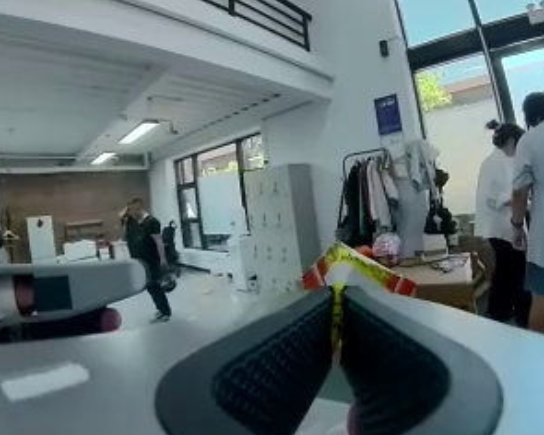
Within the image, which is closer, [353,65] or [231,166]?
[353,65]

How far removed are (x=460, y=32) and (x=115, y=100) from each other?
411.1 centimetres

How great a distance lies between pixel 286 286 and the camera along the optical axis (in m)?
3.653

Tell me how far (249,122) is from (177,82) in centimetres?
154.4

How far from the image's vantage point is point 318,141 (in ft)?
11.288

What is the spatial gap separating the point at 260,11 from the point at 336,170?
2.071 meters

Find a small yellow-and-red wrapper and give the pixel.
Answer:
(353, 270)

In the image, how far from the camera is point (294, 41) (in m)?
3.038

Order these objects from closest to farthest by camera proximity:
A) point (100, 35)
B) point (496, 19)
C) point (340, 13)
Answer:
point (100, 35) → point (496, 19) → point (340, 13)

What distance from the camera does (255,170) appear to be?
373.2 centimetres

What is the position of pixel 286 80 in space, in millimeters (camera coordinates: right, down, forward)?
(105, -1370, 2601)

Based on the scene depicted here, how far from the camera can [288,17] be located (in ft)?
9.654

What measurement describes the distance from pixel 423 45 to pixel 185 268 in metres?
6.062

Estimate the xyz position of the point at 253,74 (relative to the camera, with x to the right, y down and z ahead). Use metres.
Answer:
(-0.208, -1.251, 2.307)

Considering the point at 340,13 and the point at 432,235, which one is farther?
the point at 340,13

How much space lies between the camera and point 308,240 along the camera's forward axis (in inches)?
139.75

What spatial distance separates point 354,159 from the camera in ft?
9.534

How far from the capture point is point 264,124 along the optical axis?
13.355 ft
